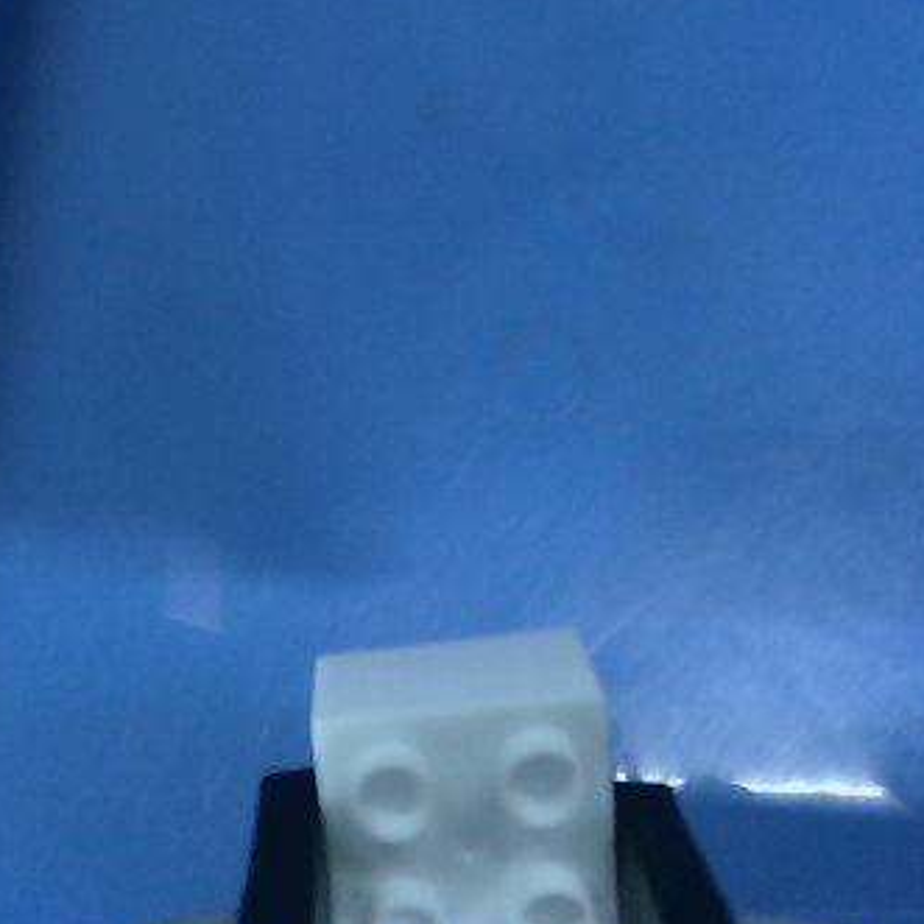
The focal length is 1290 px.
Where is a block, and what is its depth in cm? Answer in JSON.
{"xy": [462, 752], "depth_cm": 14.3}
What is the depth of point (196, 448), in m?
0.224
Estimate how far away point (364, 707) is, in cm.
14.7
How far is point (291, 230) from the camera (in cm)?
22.3
